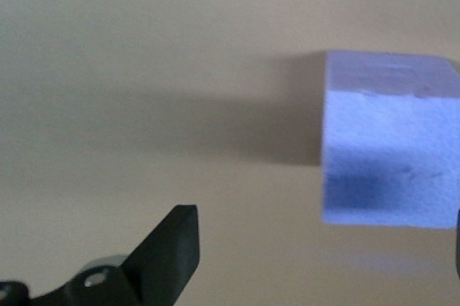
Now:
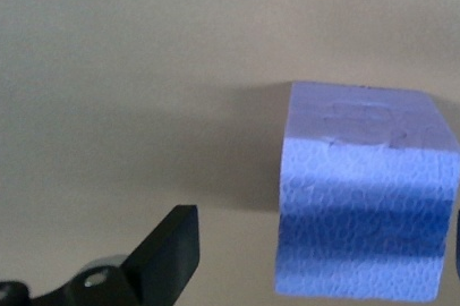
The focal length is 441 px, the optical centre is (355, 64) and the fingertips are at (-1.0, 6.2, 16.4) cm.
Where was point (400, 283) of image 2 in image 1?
[426, 212]
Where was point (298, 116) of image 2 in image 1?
[336, 75]
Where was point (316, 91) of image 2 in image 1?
[349, 57]
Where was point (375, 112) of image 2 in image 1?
[401, 72]
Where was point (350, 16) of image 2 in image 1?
out of view
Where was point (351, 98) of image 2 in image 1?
[380, 62]
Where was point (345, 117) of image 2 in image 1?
[376, 76]
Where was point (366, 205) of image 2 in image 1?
[398, 146]
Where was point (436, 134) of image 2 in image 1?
[454, 87]
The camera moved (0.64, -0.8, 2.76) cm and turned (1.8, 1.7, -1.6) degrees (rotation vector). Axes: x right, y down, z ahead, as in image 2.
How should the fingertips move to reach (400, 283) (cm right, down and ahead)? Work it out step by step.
Same point in image 1: (426, 212)
Lens distortion: small
Without the rotation = (426, 212) rotated by (-1.8, -1.7, 1.6) degrees = (409, 229)
Shift in y = 229 − 283 = -54 px
Pixels from centre = 229 − 64 = 165 px
Depth = (focal length × move down − pixels from centre × move ahead) / shift = (441 × (-0.8) − 165 × 2.76) / (-54) = (-352.8 − 455.4) / (-54) = -808.2 / (-54) = 15.0 cm
Right of the camera = (x − centre x) × depth / focal length = (400 − 355) × 15.0 / 441 = 1.5 cm
Down from the camera = (y − centre y) × depth / focal length = (283 − 64) × 15.0 / 441 = 7.4 cm
Offset = (right, down, depth) − fingertips = (1.5, 7.4, 15.0) − (-1.0, 6.2, 16.4) = (2.5, 1.2, -1.4) cm
Between the fingers? maybe
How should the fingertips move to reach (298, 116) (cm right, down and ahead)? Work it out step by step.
Same point in image 1: (336, 75)
Lens distortion: small
Without the rotation = (336, 75) rotated by (-1.8, -1.7, 1.6) degrees = (322, 88)
Shift in y = 88 − 116 = -28 px
Pixels from centre = 88 − 64 = 24 px
Depth = (focal length × move down − pixels from centre × move ahead) / shift = (441 × (-0.8) − 24 × 2.76) / (-28) = (-352.8 − 66.24) / (-28) = -419.04 / (-28) = 15.0 cm
Right of the camera = (x − centre x) × depth / focal length = (298 − 355) × 15.0 / 441 = -1.9 cm
Down from the camera = (y − centre y) × depth / focal length = (116 − 64) × 15.0 / 441 = 1.8 cm
Offset = (right, down, depth) − fingertips = (-1.9, 1.8, 15.0) − (-1.0, 6.2, 16.4) = (-0.9, -4.4, -1.4) cm
Between the fingers? no
